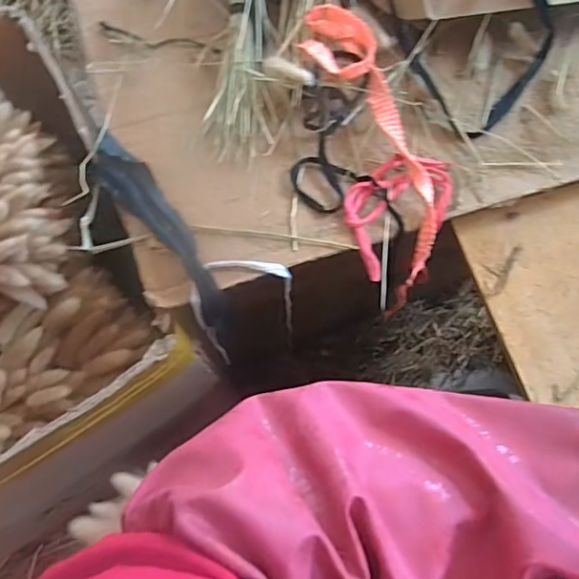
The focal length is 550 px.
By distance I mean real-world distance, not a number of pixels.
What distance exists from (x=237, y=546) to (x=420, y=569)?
76mm

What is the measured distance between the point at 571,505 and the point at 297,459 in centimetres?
12.0

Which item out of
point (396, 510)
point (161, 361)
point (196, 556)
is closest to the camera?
point (196, 556)

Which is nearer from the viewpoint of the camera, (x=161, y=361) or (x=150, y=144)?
(x=161, y=361)

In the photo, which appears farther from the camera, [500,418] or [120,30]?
[120,30]

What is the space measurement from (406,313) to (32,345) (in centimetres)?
64.1

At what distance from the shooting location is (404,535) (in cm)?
23.9

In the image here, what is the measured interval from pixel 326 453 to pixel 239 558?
58 millimetres

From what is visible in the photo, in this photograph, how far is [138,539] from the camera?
230 millimetres

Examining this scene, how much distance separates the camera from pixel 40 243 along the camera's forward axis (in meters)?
0.449

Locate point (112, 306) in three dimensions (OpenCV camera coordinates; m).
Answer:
(-0.160, 0.014, 0.511)

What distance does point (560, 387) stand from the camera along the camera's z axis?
17.13 inches

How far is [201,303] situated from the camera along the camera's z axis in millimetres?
431

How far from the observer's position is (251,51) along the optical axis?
0.471 meters

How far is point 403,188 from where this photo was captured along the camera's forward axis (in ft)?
1.459

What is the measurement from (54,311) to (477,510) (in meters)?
0.370

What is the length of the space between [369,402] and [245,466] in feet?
0.252

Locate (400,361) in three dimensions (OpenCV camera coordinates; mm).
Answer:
(191, 120, 945)

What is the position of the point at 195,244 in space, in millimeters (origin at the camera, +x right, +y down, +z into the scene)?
(-73, -36, 429)

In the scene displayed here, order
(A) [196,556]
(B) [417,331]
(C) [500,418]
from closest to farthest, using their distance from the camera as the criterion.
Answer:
(A) [196,556] < (C) [500,418] < (B) [417,331]

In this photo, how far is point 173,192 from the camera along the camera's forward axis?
0.455 m

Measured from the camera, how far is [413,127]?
0.467 metres

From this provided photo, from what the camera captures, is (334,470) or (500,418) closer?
(334,470)
